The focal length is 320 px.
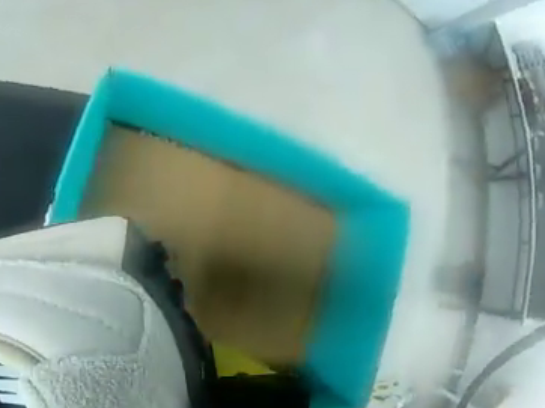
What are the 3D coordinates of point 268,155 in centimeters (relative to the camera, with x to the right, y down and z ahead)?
(-0.3, -5.6, 37.1)

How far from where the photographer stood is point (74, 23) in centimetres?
98.0

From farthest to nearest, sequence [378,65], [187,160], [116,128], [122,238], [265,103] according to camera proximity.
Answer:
[378,65] → [265,103] → [187,160] → [116,128] → [122,238]

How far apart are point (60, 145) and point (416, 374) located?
244.6cm

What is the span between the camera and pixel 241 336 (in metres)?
0.431

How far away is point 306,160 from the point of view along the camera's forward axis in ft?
1.167

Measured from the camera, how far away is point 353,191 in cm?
41.7

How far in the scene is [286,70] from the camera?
147.9cm

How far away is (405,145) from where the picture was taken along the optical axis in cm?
190.5

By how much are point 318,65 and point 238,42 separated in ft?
1.521

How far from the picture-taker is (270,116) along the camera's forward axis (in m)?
1.394

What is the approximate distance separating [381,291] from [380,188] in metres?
0.138

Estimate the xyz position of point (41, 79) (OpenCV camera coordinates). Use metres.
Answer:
(-0.836, -0.506, 0.906)

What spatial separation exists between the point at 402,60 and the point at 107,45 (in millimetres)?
1962

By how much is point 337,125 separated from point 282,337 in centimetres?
133.3

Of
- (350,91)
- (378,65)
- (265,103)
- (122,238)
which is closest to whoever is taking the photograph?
(122,238)

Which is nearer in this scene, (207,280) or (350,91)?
(207,280)

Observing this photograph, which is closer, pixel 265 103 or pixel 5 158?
pixel 5 158

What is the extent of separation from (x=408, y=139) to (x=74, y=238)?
2.122 metres

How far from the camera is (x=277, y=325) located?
46.3cm

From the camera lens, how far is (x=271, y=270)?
465 millimetres

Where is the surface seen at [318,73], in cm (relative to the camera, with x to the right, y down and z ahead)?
(27.4, -68.5, 158.5)
